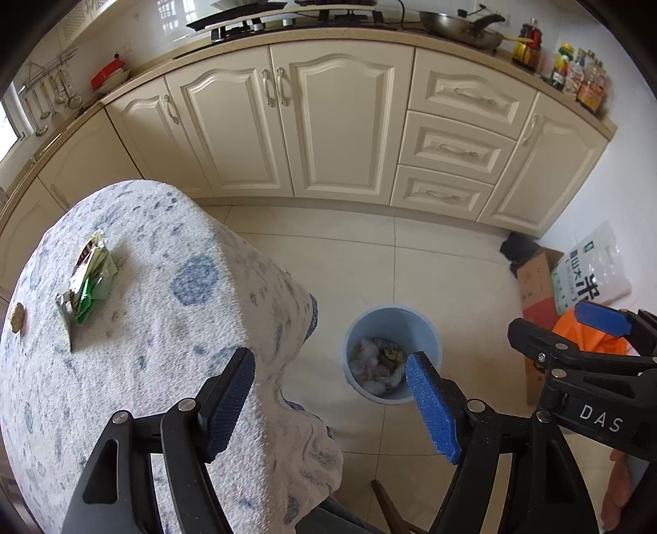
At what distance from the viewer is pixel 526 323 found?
111 millimetres

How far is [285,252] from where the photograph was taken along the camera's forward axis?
1.008 metres

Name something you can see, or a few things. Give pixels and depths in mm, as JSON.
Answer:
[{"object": "desk", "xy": [164, 328], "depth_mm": 141}]

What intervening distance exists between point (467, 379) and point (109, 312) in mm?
939

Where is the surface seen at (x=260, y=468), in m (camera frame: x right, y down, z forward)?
(-0.035, 0.093, 0.104)

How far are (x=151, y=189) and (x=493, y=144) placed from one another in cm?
91.6

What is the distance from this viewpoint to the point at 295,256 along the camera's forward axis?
997mm

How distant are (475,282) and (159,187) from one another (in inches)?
41.60

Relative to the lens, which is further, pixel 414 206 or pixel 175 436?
pixel 414 206

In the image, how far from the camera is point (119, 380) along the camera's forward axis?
4.87 inches

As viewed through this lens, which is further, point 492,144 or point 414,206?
point 414,206

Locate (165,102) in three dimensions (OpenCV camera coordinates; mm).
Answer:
(-589, -664, 597)

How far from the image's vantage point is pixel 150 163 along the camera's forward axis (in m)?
0.866

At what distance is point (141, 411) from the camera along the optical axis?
0.378 ft

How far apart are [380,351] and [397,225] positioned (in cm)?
56.7

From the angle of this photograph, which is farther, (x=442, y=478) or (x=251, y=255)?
(x=442, y=478)

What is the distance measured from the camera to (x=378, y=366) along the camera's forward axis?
0.737m

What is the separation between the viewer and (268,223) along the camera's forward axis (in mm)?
1079
